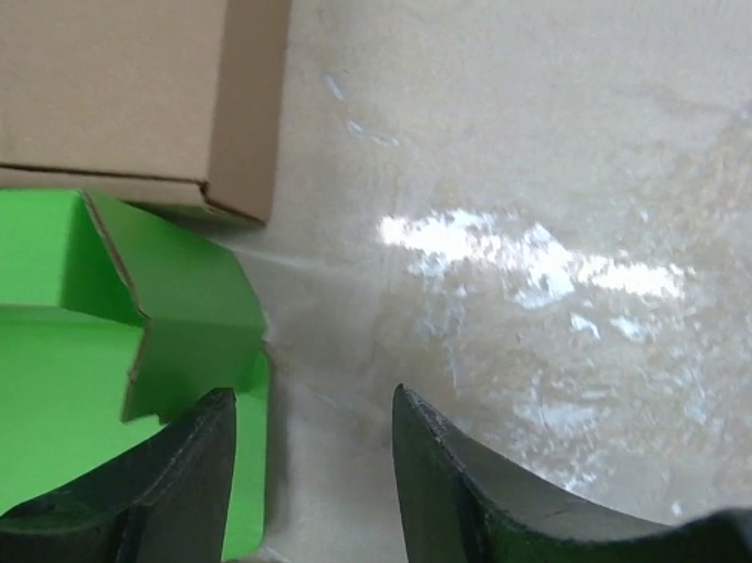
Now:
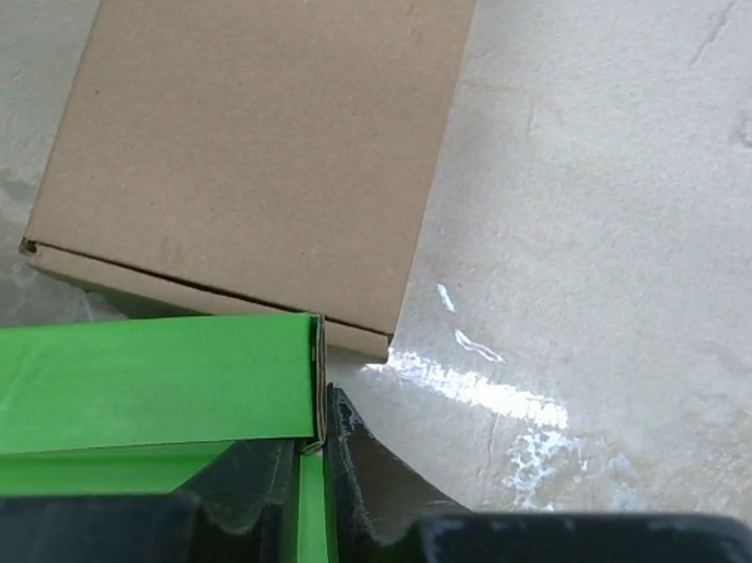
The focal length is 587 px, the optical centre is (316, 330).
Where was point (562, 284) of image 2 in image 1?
[459, 48]
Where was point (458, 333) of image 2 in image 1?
[349, 123]
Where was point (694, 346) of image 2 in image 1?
[623, 91]
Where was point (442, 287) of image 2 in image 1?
[328, 77]
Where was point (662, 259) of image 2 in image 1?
out of view
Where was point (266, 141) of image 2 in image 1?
out of view
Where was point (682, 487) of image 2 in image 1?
[614, 253]
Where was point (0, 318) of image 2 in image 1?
out of view
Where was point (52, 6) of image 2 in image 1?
out of view
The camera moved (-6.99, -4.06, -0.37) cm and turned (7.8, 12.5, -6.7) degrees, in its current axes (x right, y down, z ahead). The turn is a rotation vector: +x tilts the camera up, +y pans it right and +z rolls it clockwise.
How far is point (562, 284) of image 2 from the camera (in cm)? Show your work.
Same point in image 1: (459, 48)
Lens distortion: small
Without the rotation = (459, 48) rotated by (-7.8, -12.5, 6.7) degrees = (349, 158)
Parallax in x = 349 − 562 = -213 px
Pixels from centre = 349 − 316 = 33 px
Depth = (focal length × move right − pixels from centre × move ahead) ÷ parallax = (587 × (-6.99) − 33 × (-0.37)) ÷ (-213) = (-4103.13 − (-12.21)) ÷ (-213) = -4090.92 ÷ (-213) = 19.2 cm
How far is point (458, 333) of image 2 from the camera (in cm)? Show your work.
Same point in image 1: (349, 123)
Lens distortion: small
Without the rotation = (349, 123) rotated by (-7.8, -12.5, 6.7) degrees = (240, 206)
Parallax in x = 240 − 458 = -218 px
Pixels from centre = 240 − 316 = -76 px
Depth = (focal length × move right − pixels from centre × move ahead) ÷ parallax = (587 × (-6.99) − (-76) × (-0.37)) ÷ (-218) = (-4103.13 − 28.12) ÷ (-218) = -4131.25 ÷ (-218) = 19.0 cm
